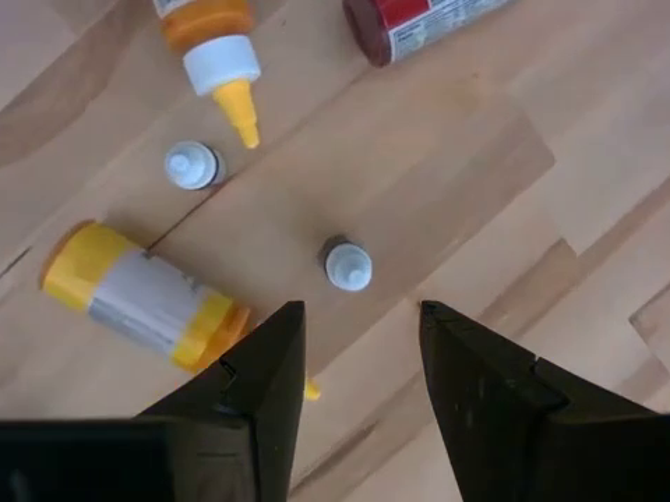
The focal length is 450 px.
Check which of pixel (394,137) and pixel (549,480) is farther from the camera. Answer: Farther: pixel (394,137)
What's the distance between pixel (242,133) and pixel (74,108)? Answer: I get 75 mm.
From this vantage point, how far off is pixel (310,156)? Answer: It's 202 mm away.
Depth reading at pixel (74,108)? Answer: 189 mm, roughly.
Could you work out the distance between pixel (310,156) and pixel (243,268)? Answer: 58 mm
